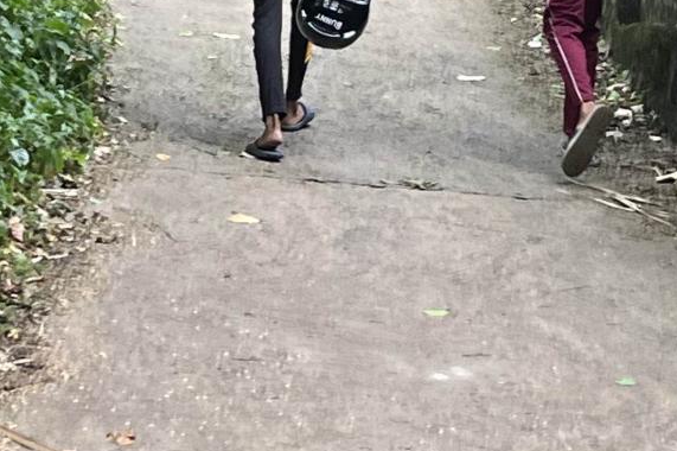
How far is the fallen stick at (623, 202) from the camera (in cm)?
692.2
